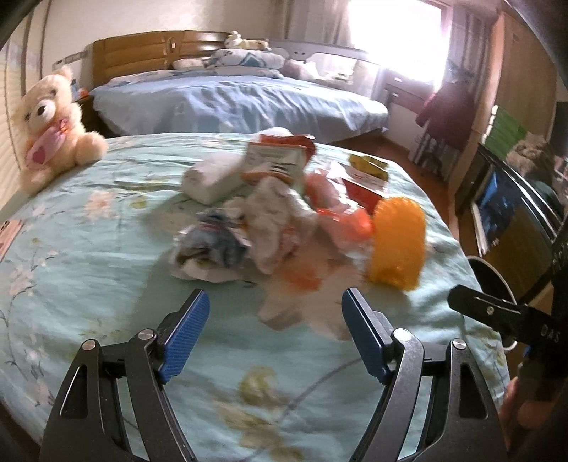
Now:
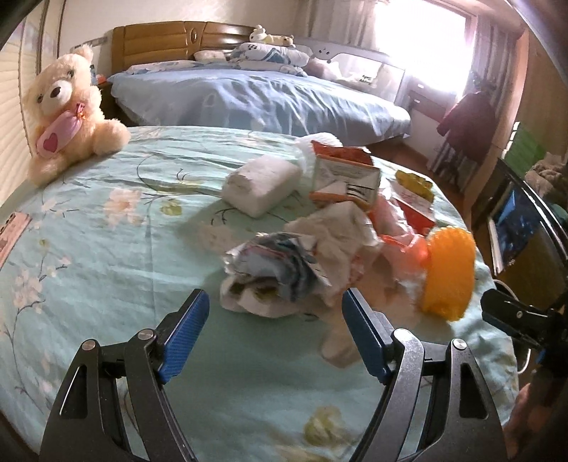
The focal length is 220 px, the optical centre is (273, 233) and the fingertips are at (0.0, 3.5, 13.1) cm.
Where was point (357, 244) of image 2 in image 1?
[286, 215]
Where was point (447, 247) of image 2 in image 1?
[391, 217]
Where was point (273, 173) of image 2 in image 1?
[224, 166]
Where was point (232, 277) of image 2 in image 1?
[177, 249]
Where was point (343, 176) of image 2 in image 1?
[269, 157]
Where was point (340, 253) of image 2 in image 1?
[272, 224]
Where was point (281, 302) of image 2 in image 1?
[218, 268]
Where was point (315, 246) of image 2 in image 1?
[243, 217]
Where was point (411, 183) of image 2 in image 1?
[364, 165]
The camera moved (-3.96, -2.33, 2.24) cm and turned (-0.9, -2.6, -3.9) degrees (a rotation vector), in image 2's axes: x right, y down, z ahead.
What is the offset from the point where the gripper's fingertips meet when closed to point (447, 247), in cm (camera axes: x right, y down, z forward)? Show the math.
In image 1: (391, 217)
Lens distortion: too large to triangulate
Estimated depth: about 14.4 cm
Right of the camera: about 14.8 cm
Down from the camera: about 1.2 cm
Offset = (right, down, depth) - fingertips = (14.8, 1.2, 14.4) - (0.0, 3.5, 13.1) = (14.8, -2.3, 1.3) cm
Is that point where the fingertips would close? no
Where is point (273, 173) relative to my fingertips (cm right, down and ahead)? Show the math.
In image 1: (224, 166)
Lens distortion: too large to triangulate
Estimated depth: about 21.3 cm
Right of the camera: about 0.0 cm
Down from the camera: about -6.0 cm
Offset = (right, down, depth) - fingertips = (0.0, -6.0, 21.3) - (0.0, 3.5, 13.1) = (0.0, -9.5, 8.2) cm
Is that point where the fingertips would close? no
